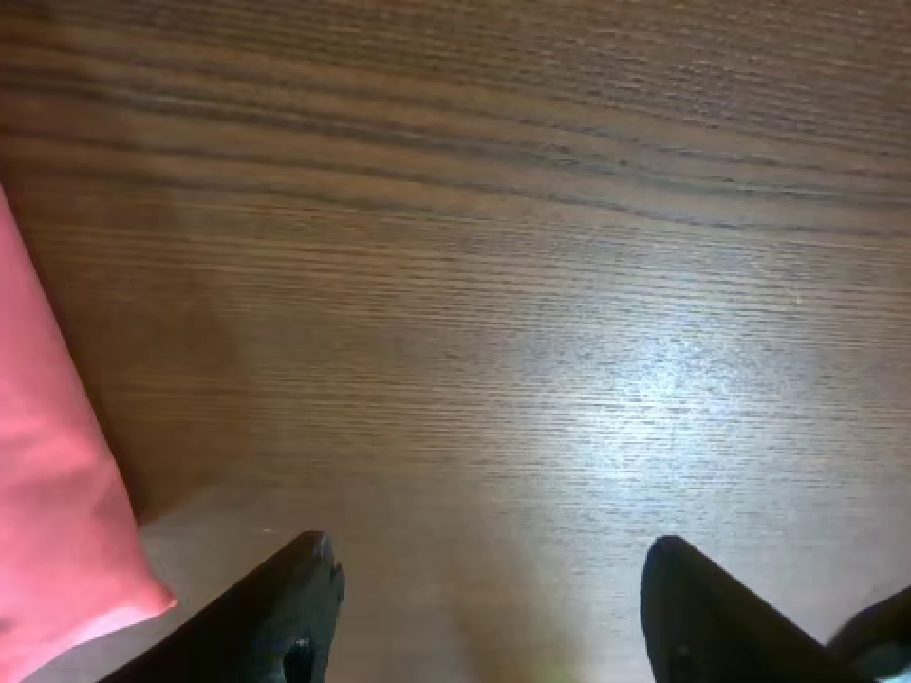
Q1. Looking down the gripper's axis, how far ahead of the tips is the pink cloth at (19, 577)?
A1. 4.7 cm.

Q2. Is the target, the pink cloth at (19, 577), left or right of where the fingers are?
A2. Left, no doubt.

